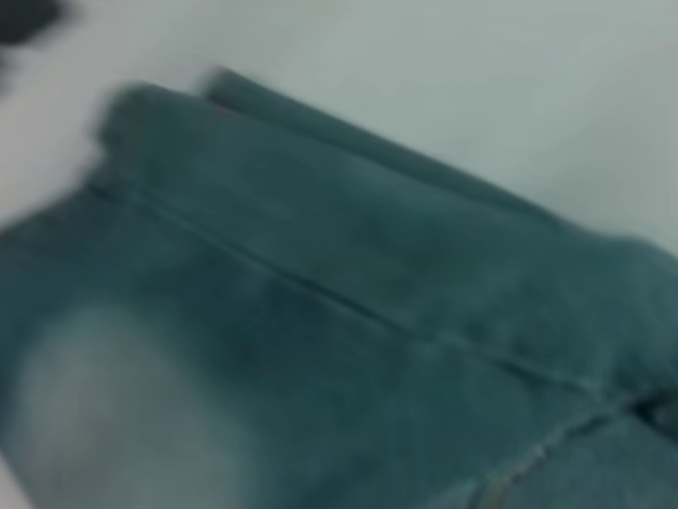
The shorts at pixel (391, 397) appears at a camera distance of 0.408 metres.
From the lens, the point at (216, 106) is about 0.574 metres away.
Ranking the point at (671, 367) and the point at (416, 104) by depth, the farther comes out as the point at (416, 104).
The z-distance from the camera to the point at (656, 267) is 0.372 metres.
The distance between the lens and the point at (466, 220) is 0.438 metres.
The direct distance between the shorts at pixel (391, 397) and the point at (671, 367) works out to 0.105 metres.
